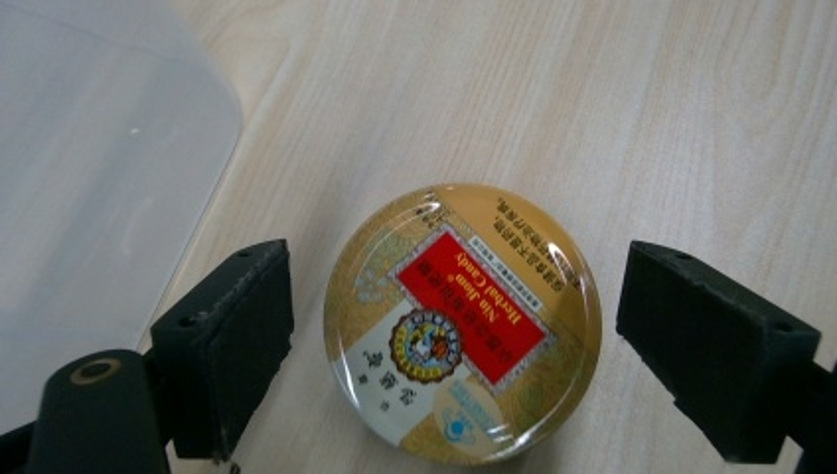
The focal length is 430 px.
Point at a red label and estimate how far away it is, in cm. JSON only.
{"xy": [455, 289], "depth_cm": 11.0}
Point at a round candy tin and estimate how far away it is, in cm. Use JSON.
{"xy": [462, 315], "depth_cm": 10.8}
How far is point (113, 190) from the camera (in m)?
0.147
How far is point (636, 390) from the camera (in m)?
0.125
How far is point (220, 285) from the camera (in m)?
0.076
